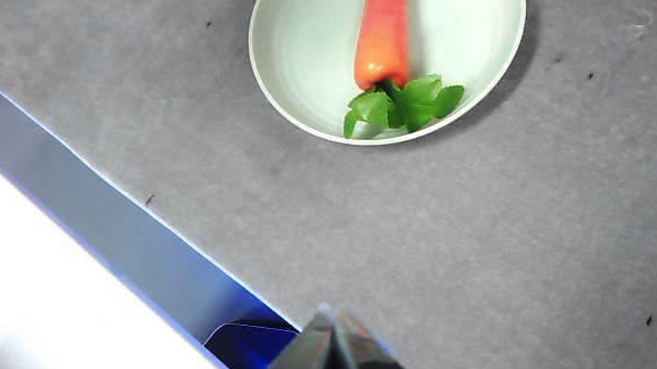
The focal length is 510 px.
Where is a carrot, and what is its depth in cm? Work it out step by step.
Location: (382, 51)
Edge pixels: (362, 21), (406, 21)
Apparent span = 406 - 362 = 44 px
Physical span: about 3.2 cm
Distance = focal length * physical span / apparent span = 510 * 3.2 / 44 = 37.1 cm
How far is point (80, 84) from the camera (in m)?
0.451
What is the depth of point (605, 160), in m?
0.335
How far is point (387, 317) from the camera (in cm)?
33.7
